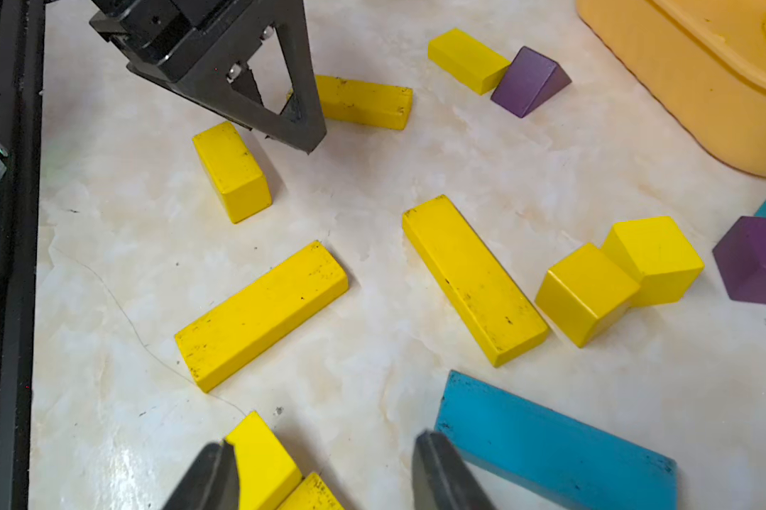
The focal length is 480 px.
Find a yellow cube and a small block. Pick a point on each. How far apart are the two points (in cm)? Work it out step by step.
Yellow cube: pixel (647, 247), depth ≈ 23.2 cm
Small block: pixel (235, 333), depth ≈ 24.3 cm
Gap across the image ≈ 20.7 cm
Depth gap = 24.3 - 23.2 = 1.1 cm
Straight-line distance = √(gap across the image² + depth gap²) = √(20.7² + 1.1²) = 20.7 cm
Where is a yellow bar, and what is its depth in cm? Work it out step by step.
Location: (500, 315)
Opposite edges: (424, 203), (524, 351)
Span in the image = √((524 - 424)² + (351 - 203)²) = 179 px
Actual span ≈ 9.1 cm
Depth = focal length · actual span / span in the image = 480 · 9.1 / 179 = 24.4 cm
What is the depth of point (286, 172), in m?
0.33
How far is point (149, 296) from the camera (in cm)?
27.9
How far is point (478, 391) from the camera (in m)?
0.21
